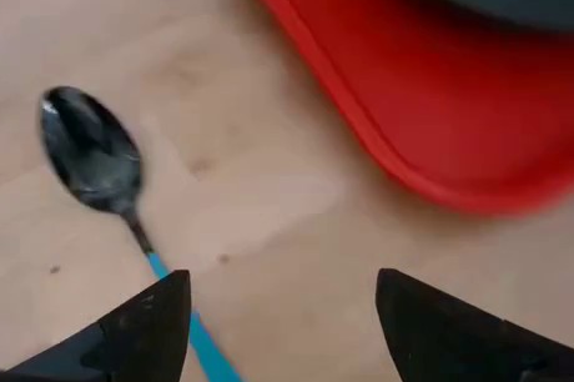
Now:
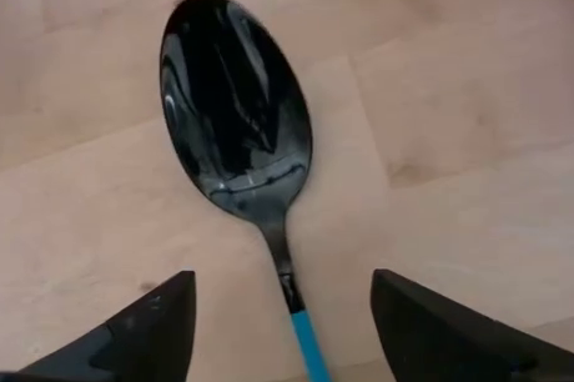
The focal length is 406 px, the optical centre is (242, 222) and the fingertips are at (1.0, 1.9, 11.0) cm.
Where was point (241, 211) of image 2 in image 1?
[106, 206]
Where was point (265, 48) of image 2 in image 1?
[97, 109]
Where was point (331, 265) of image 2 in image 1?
[168, 225]
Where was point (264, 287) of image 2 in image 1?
[130, 252]
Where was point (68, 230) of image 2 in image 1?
out of view
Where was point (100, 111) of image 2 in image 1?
out of view
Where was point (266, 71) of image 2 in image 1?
[100, 123]
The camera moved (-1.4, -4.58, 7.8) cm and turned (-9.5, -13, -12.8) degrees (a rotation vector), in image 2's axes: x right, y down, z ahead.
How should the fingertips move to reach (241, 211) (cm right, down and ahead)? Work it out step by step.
In image 1: (106, 206)
Lens distortion: small
Corrected for the turn = (106, 206) rotated by (9.5, 13, 12.8) degrees = (214, 121)
Disparity in y = 121 - 211 = -90 px
Pixels from centre = 121 - 222 = -101 px
Depth = (focal length · move down - pixels from centre · move ahead) / disparity = (406 · (-4.58) - (-101) · 7.8) / (-90) = (-1859.48 - (-787.8)) / (-90) = -1071.68 / (-90) = 11.9 cm
Right of the camera = (x - centre x) · depth / focal length = (241 - 242) · 11.9 / 406 = 0.0 cm
Down from the camera = (y - centre y) · depth / focal length = (211 - 222) · 11.9 / 406 = -0.3 cm
From the fingertips = (right, down, depth) - fingertips = (0.0, -0.3, 11.9) - (1.0, 1.9, 11.0) = (-1.0, -2.2, 0.9) cm
Would closing now pinch that exact spot? no
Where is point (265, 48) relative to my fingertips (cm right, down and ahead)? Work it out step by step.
In image 1: (97, 109)
Lens distortion: small
Corrected for the turn = (97, 109) rotated by (9.5, 13, 12.8) degrees = (224, 19)
Disparity in x = 224 - 265 = -41 px
Pixels from centre = 224 - 242 = -18 px
Depth = (focal length · move right - pixels from centre · move ahead) / disparity = (406 · (-1.4) - (-18) · 7.8) / (-41) = (-568.4 - (-140.4)) / (-41) = -428 / (-41) = 10.4 cm
Right of the camera = (x - centre x) · depth / focal length = (265 - 242) · 10.4 / 406 = 0.6 cm
Down from the camera = (y - centre y) · depth / focal length = (48 - 222) · 10.4 / 406 = -4.5 cm
From the fingertips = (right, down, depth) - fingertips = (0.6, -4.5, 10.4) - (1.0, 1.9, 11.0) = (-0.4, -6.4, -0.6) cm
Would closing now pinch that exact spot? no
